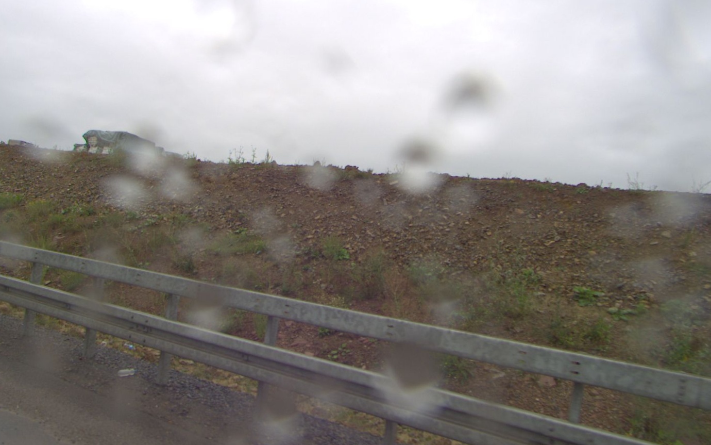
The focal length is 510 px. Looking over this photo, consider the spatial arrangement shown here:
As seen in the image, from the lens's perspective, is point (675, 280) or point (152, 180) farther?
point (152, 180)

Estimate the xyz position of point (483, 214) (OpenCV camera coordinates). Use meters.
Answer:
(3.07, -0.18, 12.74)

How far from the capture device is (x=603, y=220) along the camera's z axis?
464 inches

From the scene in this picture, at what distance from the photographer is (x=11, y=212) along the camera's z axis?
638 inches

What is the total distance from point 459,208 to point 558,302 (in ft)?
16.2

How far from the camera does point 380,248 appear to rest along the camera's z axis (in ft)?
34.5

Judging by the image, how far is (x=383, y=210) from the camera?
13.7 meters

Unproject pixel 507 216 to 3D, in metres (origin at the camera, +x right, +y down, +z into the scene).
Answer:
(3.56, -0.13, 12.45)

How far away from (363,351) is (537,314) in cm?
300

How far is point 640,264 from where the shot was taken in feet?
33.5

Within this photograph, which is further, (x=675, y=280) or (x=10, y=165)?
(x=10, y=165)

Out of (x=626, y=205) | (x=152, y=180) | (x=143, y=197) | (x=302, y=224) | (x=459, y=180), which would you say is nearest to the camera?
(x=626, y=205)

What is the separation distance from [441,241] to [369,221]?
2227 millimetres

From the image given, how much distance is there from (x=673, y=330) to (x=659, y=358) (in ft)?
2.77

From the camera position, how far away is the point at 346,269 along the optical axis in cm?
1130

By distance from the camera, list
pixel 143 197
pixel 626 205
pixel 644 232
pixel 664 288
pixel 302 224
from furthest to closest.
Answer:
1. pixel 143 197
2. pixel 302 224
3. pixel 626 205
4. pixel 644 232
5. pixel 664 288

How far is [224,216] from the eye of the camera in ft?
48.7

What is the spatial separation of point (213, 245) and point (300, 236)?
90.5 inches

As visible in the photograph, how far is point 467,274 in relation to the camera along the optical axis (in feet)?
35.7

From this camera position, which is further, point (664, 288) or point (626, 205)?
point (626, 205)

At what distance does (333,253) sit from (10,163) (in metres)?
19.9

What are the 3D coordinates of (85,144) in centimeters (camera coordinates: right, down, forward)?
(-1542, -432, 2806)

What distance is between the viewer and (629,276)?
9903mm
